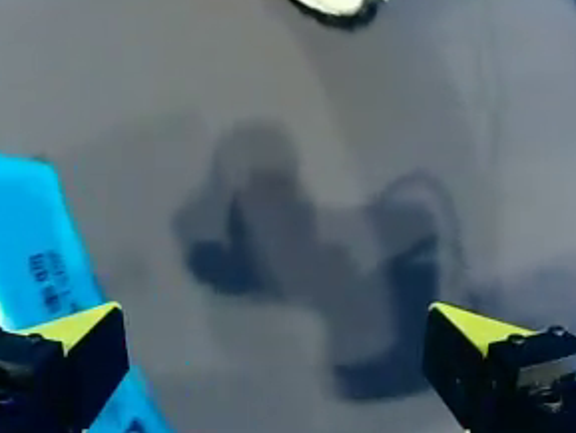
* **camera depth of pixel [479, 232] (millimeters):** 362
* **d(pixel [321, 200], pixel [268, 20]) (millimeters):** 164
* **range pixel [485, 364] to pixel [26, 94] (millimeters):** 409
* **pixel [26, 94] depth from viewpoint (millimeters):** 332
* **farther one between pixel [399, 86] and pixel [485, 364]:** pixel [399, 86]
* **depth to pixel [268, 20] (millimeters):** 341
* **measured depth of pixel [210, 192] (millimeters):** 347
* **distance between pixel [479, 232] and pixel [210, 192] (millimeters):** 244
